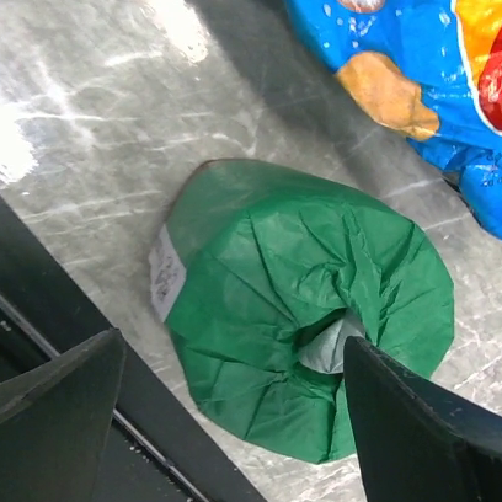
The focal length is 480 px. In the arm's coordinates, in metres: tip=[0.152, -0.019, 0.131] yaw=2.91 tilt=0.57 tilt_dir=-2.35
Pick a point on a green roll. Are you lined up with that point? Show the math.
Green roll: at (278, 261)
Spot straight below the gripper: (220, 324)
Offset right in the image ≈ 0.019 m
Offset up in the image ≈ 0.021 m
Image right, in the arm's axes = (cos(yaw), sin(yaw)) = (cos(2.91), sin(2.91)) = (-0.973, 0.230)
Image up, in the arm's axes = (-sin(yaw), cos(yaw)) = (-0.230, -0.973)
Move = offset right × image right + offset up × image up = 0.019 × (-0.973, 0.230) + 0.021 × (-0.230, -0.973) = (-0.023, -0.016) m
New position = tip + move = (0.152, -0.019) + (-0.023, -0.016) = (0.129, -0.035) m
Distance to move = √((-0.023)² + (-0.016)²) = 0.028 m
Lined up (within 0.02 m)? 0.028 ≥ 0.02, so no
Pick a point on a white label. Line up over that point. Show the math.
White label: at (169, 273)
Spot straight below the gripper: (220, 324)
Offset right in the image ≈ -0.012 m
Offset up in the image ≈ 0.009 m
Image right, in the arm's axes = (cos(yaw), sin(yaw)) = (cos(2.91), sin(2.91)) = (-0.973, 0.230)
Image up, in the arm's axes = (-sin(yaw), cos(yaw)) = (-0.230, -0.973)
Move = offset right × image right + offset up × image up = -0.012 × (-0.973, 0.230) + 0.009 × (-0.230, -0.973) = (0.010, -0.012) m
New position = tip + move = (0.152, -0.019) + (0.010, -0.012) = (0.162, -0.031) m
Distance to move = √(0.010² + (-0.012)²) = 0.016 m
Lined up before moving (within 0.02 m)? 0.016 < 0.02, so yes
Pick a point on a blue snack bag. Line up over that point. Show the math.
Blue snack bag: at (500, 80)
Spot straight below the gripper: (220, 324)
Offset right in the image ≈ 0.127 m
Offset up in the image ≈ 0.076 m
Image right, in the arm's axes = (cos(yaw), sin(yaw)) = (cos(2.91), sin(2.91)) = (-0.973, 0.230)
Image up, in the arm's axes = (-sin(yaw), cos(yaw)) = (-0.230, -0.973)
Move = offset right × image right + offset up × image up = 0.127 × (-0.973, 0.230) + 0.076 × (-0.230, -0.973) = (-0.141, -0.045) m
New position = tip + move = (0.152, -0.019) + (-0.141, -0.045) = (0.011, -0.064) m
Distance to move = √((-0.141)² + (-0.045)²) = 0.148 m
Lined up before moving (within 0.02 m)? 0.148 ≥ 0.02, so no
